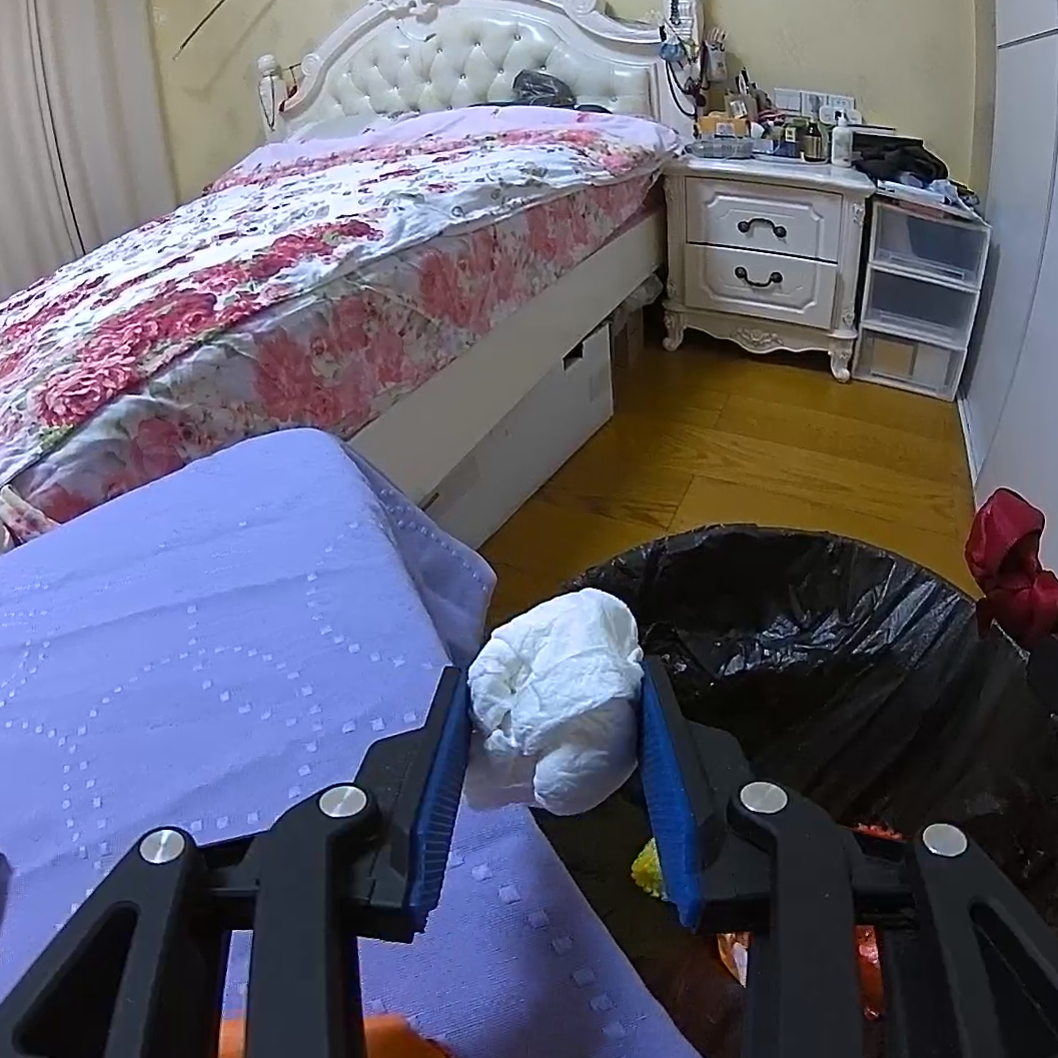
the white tissue wad at <555, 683> how wide
No need to be exact. Reply in plain English.
The white tissue wad at <555, 683> is roughly 0.03 meters across.
What is the depth value of the red cloth? No need to be exact. Reply in plain English.
The red cloth lies at roughly 0.12 meters from the camera.
I'm wondering how far the red cloth at <1028, 602> is from the white tissue wad at <555, 683>. No need to be exact. Reply in plain English.
Going straight from the white tissue wad at <555, 683> to the red cloth at <1028, 602> covers 0.12 meters.
